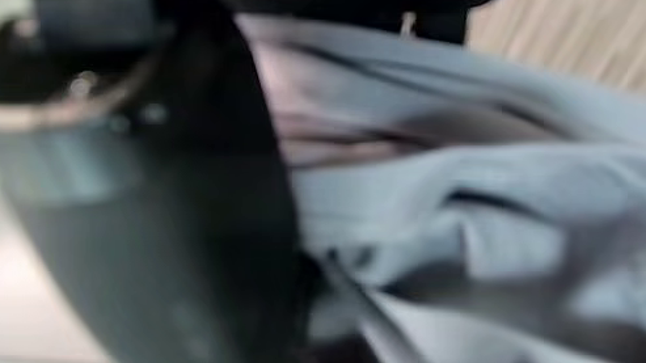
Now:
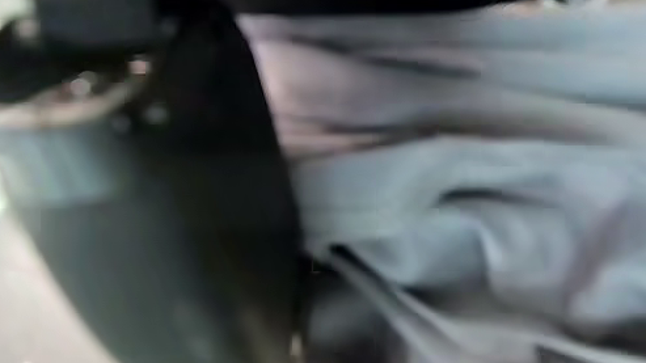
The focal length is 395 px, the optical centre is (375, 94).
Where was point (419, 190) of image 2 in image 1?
moved
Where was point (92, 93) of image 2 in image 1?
on the gripper
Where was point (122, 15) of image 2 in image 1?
on the gripper
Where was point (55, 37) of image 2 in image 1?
on the gripper
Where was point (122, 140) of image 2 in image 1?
on the gripper
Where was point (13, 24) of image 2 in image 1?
on the gripper
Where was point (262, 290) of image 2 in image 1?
on the gripper
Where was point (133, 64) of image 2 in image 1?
on the gripper
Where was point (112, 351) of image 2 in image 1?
on the gripper
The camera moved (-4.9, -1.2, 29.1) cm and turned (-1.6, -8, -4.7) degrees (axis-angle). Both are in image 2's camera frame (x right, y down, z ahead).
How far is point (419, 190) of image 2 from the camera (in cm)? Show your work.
In image 1: it moved, so can't triangulate
Estimated depth: about 9.8 cm
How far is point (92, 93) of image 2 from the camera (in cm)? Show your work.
In image 1: it moves with the camera, so can't triangulate
Estimated depth: about 6.0 cm
